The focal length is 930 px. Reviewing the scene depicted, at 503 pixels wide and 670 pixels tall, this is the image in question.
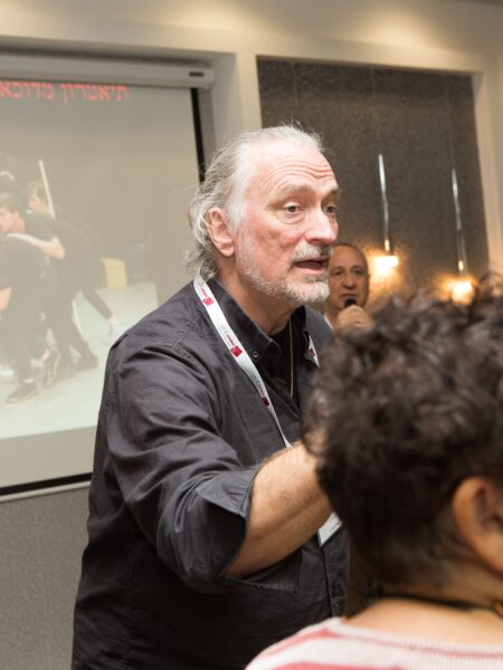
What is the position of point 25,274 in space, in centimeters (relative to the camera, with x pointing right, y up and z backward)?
(-104, 28, -427)

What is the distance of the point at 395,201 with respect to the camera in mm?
5590

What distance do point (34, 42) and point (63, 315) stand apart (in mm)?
1258

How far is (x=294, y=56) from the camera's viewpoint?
4.98 metres

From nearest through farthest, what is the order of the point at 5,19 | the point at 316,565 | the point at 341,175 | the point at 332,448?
the point at 332,448 < the point at 316,565 < the point at 5,19 < the point at 341,175

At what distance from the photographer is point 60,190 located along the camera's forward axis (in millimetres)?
4395

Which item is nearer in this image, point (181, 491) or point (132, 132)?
point (181, 491)

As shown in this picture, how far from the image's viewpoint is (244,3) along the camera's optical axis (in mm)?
4852

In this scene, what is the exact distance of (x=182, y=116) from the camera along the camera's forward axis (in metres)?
4.80

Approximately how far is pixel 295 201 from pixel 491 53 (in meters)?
4.51

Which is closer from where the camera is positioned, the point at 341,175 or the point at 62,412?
the point at 62,412

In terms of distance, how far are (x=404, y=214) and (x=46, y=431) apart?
259 centimetres

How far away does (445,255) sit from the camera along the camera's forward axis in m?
5.81

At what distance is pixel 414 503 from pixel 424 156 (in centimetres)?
527

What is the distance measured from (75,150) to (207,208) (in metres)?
2.67

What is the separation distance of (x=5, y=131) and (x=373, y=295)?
2309mm

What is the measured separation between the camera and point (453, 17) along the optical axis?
5.68 m

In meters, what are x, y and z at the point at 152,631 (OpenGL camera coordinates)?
(-0.16, -0.48, -1.51)

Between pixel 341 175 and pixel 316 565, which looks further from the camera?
pixel 341 175

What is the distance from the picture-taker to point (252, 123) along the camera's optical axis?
15.5 ft

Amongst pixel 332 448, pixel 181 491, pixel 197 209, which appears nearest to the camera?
pixel 332 448

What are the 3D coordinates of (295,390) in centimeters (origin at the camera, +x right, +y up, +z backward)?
(8, -11, -177)

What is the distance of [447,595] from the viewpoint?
2.34 feet
